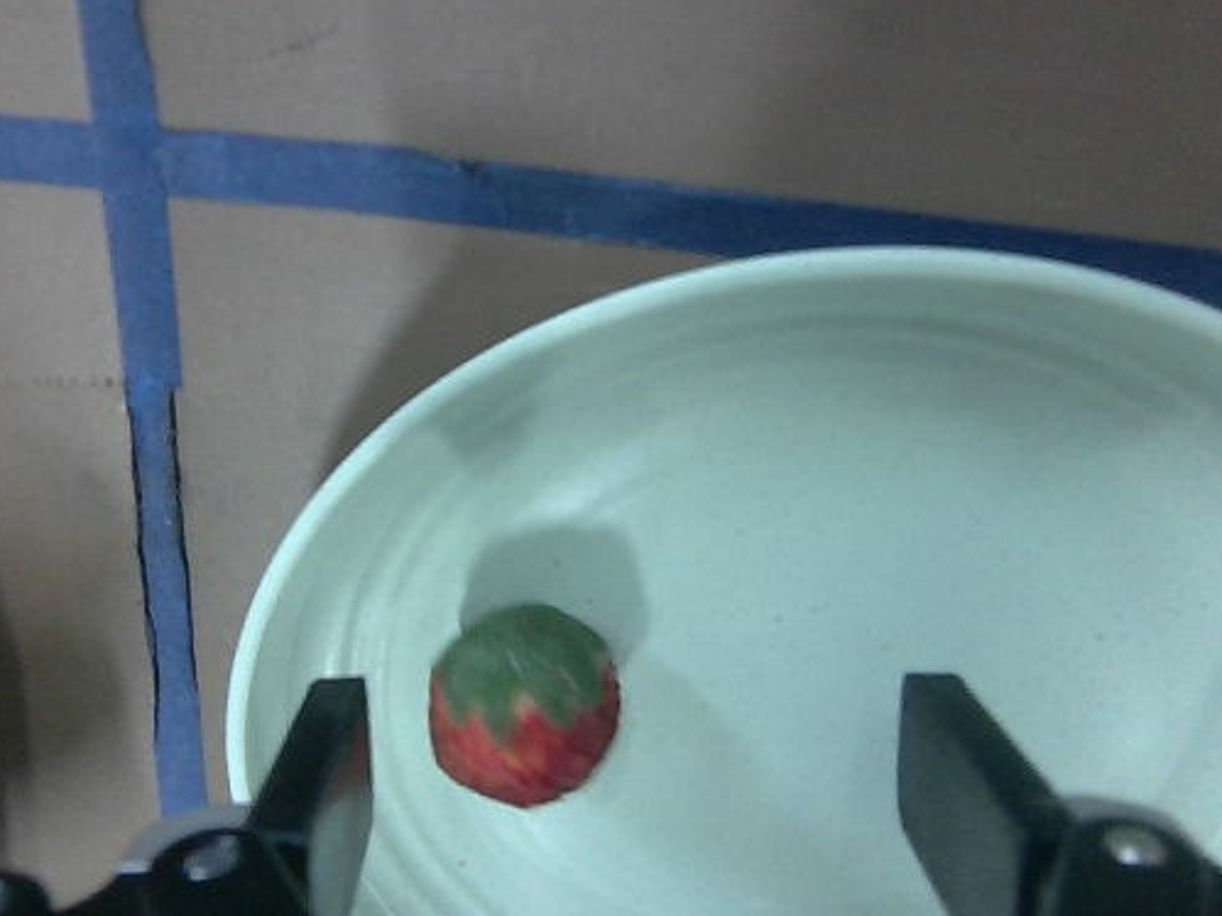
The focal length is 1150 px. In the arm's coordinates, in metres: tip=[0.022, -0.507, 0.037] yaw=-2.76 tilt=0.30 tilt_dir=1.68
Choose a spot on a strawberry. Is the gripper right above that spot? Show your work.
Strawberry: at (525, 691)
Spot straight below the gripper: (643, 583)
Gap right in the image ≈ -0.017 m
Gap up in the image ≈ -0.005 m
Image right, in the arm's axes = (cos(yaw), sin(yaw)) = (cos(-2.76), sin(-2.76)) = (-0.928, -0.372)
Image up, in the arm's axes = (-sin(yaw), cos(yaw)) = (0.372, -0.928)
Move = gap right · image right + gap up · image up = -0.017 · (-0.928, -0.372) + (-0.005) · (0.372, -0.928) = (0.014, 0.011) m
Target = tip + move = (0.022, -0.507) + (0.014, 0.011) = (0.036, -0.496) m
Distance to move = √(0.014² + 0.011²) = 0.018 m
Lined up (within 0.02 m)? 0.018 < 0.02, so yes
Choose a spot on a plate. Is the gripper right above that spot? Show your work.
Plate: at (809, 476)
Spot straight below the gripper: (643, 583)
Gap right in the image ≈ 0.025 m
Gap up in the image ≈ 0.021 m
Image right, in the arm's axes = (cos(yaw), sin(yaw)) = (cos(-2.76), sin(-2.76)) = (-0.928, -0.372)
Image up, in the arm's axes = (-sin(yaw), cos(yaw)) = (0.372, -0.928)
Move = gap right · image right + gap up · image up = 0.025 · (-0.928, -0.372) + 0.021 · (0.372, -0.928) = (-0.015, -0.029) m
Target = tip + move = (0.022, -0.507) + (-0.015, -0.029) = (0.007, -0.536) m
Distance to move = √((-0.015)² + (-0.029)²) = 0.033 m
Lined up (within 0.02 m)? 0.033 ≥ 0.02, so no
